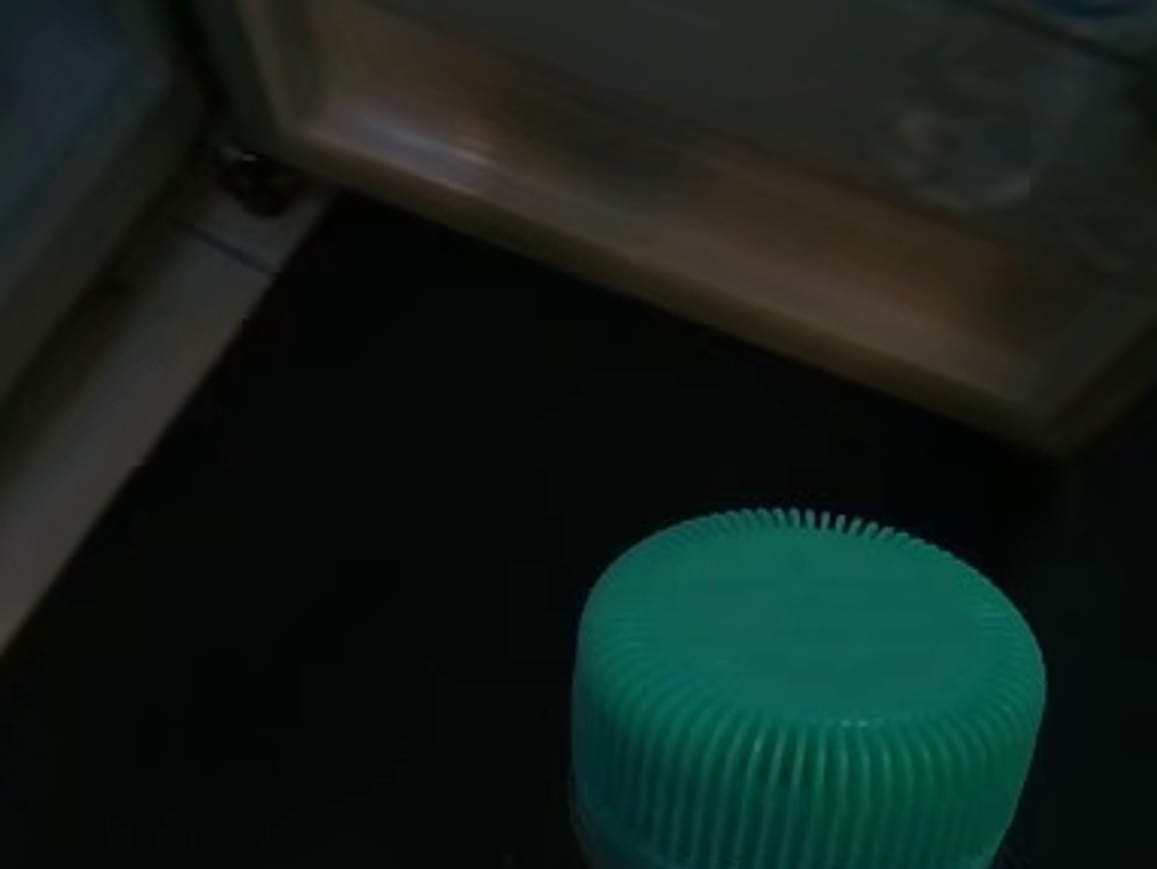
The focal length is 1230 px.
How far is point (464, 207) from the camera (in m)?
0.71
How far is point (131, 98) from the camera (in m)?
0.69
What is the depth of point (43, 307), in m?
0.70
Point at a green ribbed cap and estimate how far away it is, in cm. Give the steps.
Position in the image: (813, 694)
Endpoints: (573, 738), (1034, 738)
Span in the image = 1034 - 573 = 461 px
True span: about 2.7 cm
Distance = focal length * true span / span in the image = 1230 * 2.7 / 461 = 7.2 cm
